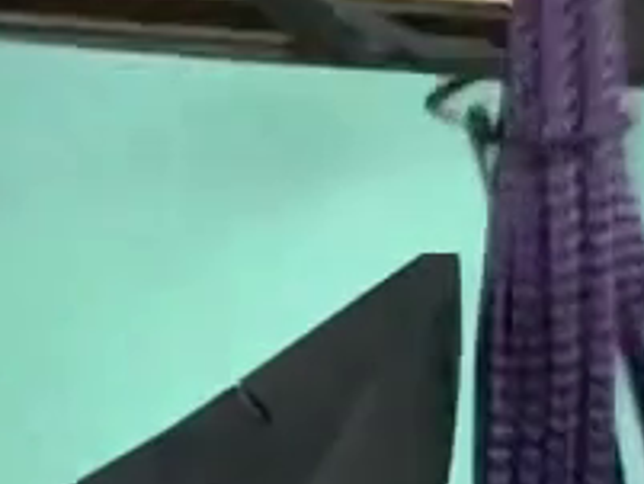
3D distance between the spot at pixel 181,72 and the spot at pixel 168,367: 18 centimetres
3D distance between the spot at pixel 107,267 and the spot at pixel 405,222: 11 centimetres
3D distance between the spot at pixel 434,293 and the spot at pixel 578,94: 2 centimetres
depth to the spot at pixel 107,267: 42 centimetres
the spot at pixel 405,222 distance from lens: 44 centimetres
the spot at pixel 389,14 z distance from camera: 55 centimetres
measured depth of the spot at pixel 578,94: 10 centimetres
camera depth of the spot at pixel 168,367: 39 centimetres
